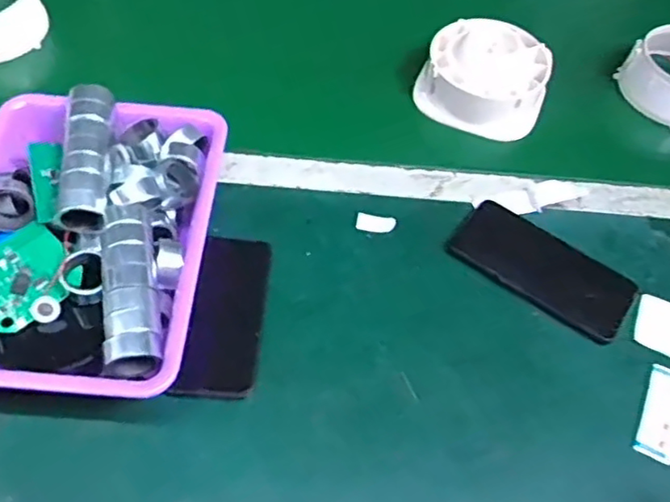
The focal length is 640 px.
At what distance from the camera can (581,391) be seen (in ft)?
1.692

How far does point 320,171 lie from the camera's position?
65.2 centimetres

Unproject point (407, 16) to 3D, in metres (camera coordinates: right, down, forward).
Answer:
(0.106, -0.345, 0.948)

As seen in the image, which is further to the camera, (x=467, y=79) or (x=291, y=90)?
(x=291, y=90)

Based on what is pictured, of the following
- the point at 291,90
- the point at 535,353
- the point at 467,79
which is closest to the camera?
the point at 535,353

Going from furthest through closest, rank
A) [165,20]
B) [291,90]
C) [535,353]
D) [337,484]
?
[291,90] > [165,20] > [535,353] > [337,484]

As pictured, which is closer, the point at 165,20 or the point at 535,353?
the point at 535,353

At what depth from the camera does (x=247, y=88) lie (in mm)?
1057

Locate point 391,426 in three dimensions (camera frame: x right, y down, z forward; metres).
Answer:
(0.044, 0.137, 0.501)

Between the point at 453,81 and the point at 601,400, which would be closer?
the point at 601,400

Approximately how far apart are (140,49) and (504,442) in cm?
78.7

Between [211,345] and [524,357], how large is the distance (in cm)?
25.7

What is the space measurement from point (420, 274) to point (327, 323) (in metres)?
0.097

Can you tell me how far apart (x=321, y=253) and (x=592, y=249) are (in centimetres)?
25.0

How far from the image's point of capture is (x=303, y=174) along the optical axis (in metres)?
0.651

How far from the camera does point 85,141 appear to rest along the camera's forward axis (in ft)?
1.745

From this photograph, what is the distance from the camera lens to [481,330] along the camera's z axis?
0.541 m

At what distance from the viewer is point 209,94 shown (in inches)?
41.03

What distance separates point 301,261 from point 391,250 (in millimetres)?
83

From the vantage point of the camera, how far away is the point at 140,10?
946mm

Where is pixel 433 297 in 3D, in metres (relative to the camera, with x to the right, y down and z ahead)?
(0.085, 0.040, 0.560)

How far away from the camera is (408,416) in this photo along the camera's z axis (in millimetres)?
505

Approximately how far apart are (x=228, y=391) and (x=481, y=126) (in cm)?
39.9
